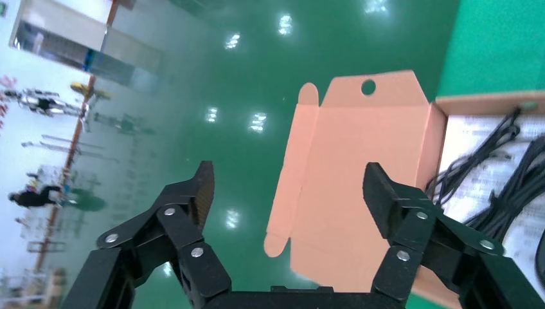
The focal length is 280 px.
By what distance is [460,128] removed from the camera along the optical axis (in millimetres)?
361

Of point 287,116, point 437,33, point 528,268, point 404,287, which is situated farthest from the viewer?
point 287,116

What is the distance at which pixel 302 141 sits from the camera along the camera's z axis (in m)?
0.513

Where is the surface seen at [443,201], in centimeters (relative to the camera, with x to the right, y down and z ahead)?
(21.6, 5.5, 35.3)

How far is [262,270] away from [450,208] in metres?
0.326

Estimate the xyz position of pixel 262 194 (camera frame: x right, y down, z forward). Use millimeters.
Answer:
(-21, 74, 563)

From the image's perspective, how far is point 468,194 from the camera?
0.340m

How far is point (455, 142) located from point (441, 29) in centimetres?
17.3

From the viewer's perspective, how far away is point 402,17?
452mm

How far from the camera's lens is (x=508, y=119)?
32.7 centimetres

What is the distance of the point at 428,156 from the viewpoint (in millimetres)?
362

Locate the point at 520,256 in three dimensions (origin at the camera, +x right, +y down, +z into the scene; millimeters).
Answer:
(266, 106, 299)

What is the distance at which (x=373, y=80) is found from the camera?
1.424 feet

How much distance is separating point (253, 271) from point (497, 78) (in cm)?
48.5

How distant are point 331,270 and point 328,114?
0.251 meters

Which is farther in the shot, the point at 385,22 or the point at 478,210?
the point at 385,22

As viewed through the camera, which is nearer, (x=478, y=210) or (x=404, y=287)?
(x=404, y=287)

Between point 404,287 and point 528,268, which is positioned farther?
point 528,268

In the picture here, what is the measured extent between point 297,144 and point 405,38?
0.245 m

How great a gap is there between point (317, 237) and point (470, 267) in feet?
1.162

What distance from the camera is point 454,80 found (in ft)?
1.242

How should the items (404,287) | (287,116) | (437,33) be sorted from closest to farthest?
(404,287), (437,33), (287,116)

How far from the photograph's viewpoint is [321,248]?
1.416ft
